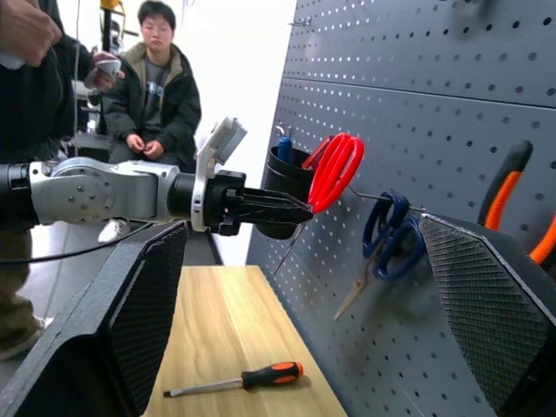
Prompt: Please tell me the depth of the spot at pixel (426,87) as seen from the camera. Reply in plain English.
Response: Roughly 34.6 cm from the viewpoint.

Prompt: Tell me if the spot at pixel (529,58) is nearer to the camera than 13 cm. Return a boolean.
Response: false

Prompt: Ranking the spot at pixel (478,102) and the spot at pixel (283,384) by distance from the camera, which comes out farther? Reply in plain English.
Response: The spot at pixel (283,384) is more distant.

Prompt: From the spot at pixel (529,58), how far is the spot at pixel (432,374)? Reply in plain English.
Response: They're about 28.7 cm apart.

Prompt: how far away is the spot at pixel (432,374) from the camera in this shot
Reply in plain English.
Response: The depth is 32.9 cm.

